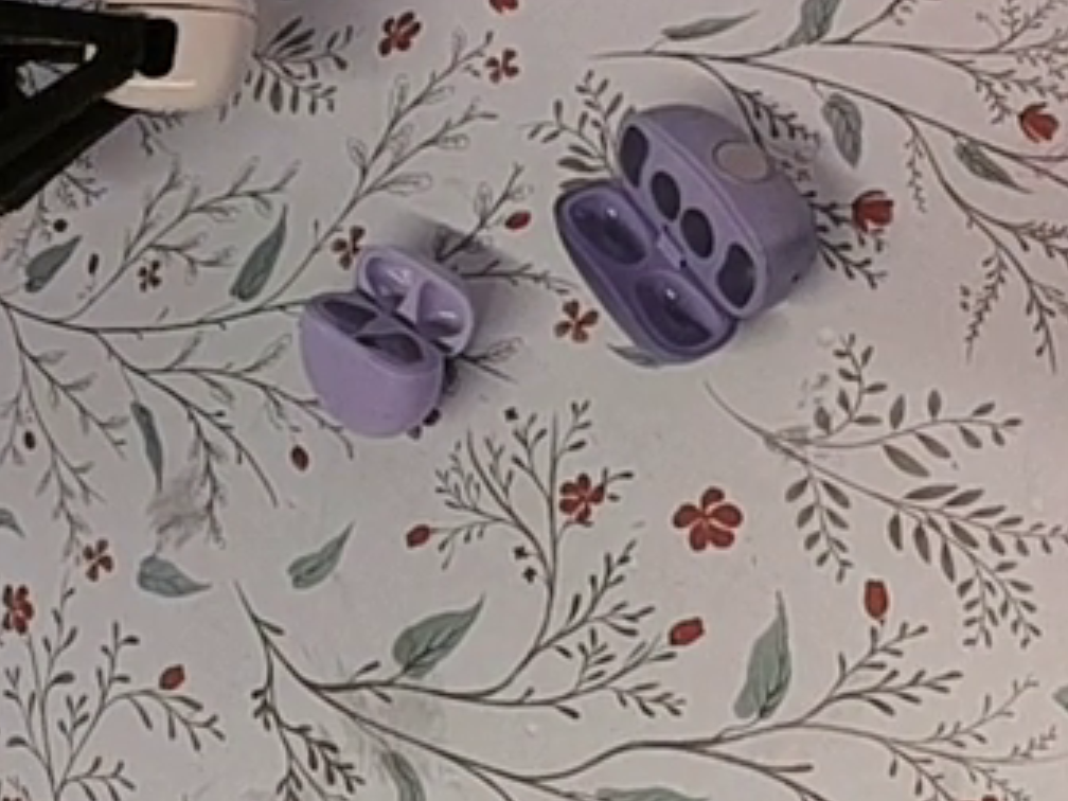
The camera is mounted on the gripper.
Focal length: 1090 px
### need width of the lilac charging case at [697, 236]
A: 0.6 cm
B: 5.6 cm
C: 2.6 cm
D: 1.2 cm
B

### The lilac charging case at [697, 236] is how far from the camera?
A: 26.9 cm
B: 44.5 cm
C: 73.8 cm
A

